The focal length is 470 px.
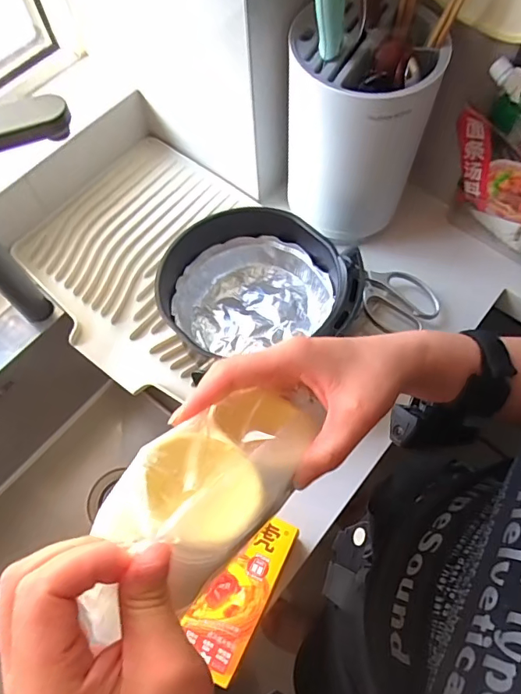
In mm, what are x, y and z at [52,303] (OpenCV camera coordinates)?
(-294, -54, 695)

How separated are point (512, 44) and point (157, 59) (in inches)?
17.96

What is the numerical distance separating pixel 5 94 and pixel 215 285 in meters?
0.425

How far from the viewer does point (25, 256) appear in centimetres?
72.1

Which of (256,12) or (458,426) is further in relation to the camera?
(256,12)

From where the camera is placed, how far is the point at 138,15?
2.223 feet

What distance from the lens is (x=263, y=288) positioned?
65.7 cm

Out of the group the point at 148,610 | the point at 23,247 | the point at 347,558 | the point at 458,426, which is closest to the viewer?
the point at 148,610

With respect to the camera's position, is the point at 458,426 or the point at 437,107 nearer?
the point at 458,426

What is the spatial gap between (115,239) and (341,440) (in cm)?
56.5

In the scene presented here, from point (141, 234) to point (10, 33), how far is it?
350 millimetres

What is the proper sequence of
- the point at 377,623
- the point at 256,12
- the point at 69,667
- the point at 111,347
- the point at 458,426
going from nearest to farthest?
the point at 69,667, the point at 377,623, the point at 458,426, the point at 256,12, the point at 111,347

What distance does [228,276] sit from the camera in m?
0.665

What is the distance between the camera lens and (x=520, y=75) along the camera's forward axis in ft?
1.751

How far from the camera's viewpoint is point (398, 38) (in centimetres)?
53.5

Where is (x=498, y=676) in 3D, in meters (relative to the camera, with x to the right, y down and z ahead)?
(0.098, 0.136, 0.173)

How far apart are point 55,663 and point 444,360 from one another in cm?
26.5

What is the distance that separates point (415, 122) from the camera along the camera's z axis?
0.547 m

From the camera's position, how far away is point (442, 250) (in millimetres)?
716

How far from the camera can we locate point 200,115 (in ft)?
2.360

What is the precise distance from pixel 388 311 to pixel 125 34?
0.530 metres

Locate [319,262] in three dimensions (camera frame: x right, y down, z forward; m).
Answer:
(0.078, -0.102, 0.611)

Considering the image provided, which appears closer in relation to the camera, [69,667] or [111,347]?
[69,667]
